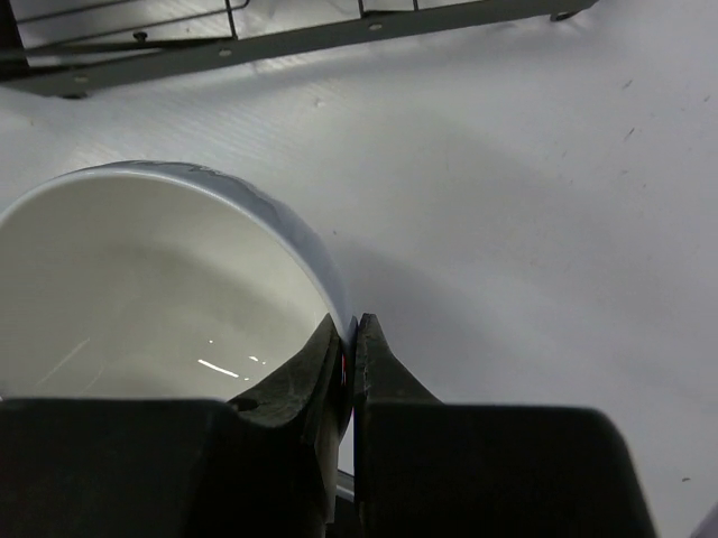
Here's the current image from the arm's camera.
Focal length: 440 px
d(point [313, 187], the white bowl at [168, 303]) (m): 0.200
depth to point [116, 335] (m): 0.162
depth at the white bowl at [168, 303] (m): 0.166
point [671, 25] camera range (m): 0.321
